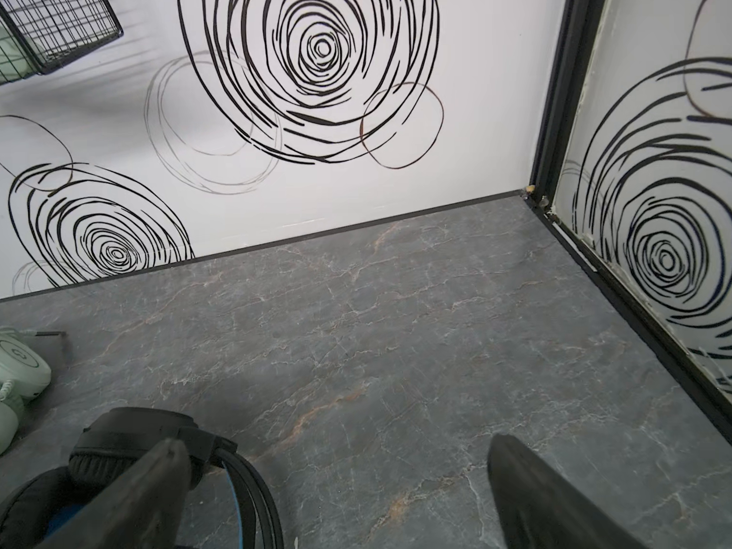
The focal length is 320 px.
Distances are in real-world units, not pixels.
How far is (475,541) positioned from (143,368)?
1.329 ft

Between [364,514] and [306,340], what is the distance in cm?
18.1

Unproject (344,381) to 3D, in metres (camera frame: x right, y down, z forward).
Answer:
(-0.025, 0.108, 0.347)

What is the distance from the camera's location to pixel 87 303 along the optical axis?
1.667 ft

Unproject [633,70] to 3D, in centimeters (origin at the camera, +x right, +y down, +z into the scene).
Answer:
(28.3, -20.5, 36.9)

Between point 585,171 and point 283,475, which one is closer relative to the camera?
point 283,475

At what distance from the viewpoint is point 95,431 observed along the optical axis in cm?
23.8

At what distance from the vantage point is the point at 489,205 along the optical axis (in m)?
0.515

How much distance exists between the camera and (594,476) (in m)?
0.264

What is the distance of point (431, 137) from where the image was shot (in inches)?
19.45

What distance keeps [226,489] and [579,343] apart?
1.192 ft

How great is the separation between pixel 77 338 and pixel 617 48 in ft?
2.612

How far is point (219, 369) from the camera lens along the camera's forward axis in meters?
0.379

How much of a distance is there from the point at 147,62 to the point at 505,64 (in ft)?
1.563

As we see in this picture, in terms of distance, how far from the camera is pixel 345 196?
0.540 m

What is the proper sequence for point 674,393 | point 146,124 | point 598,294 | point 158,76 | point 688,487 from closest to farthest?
point 688,487, point 674,393, point 598,294, point 158,76, point 146,124

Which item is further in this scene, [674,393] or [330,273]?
[330,273]

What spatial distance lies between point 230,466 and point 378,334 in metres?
0.195

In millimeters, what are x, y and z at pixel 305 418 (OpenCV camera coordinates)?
(-64, 137, 324)

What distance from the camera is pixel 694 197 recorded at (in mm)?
330

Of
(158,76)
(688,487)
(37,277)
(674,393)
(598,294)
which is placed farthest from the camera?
(37,277)

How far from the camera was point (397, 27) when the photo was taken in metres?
0.404

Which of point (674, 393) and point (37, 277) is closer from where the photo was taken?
point (674, 393)
